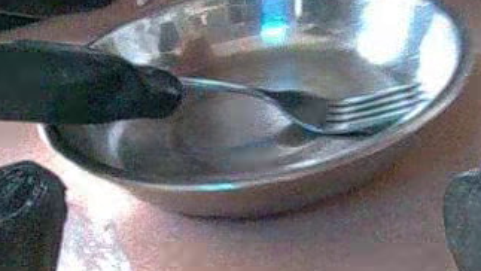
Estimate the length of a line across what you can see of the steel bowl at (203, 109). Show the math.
Physical size ≈ 15.2 cm
Edge pixels: (48, 141), (470, 56)
Apparent size = √((470 - 48)² + (141 - 56)²) = 430 px
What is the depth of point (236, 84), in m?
0.28
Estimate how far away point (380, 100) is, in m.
0.24
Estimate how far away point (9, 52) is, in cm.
18.5
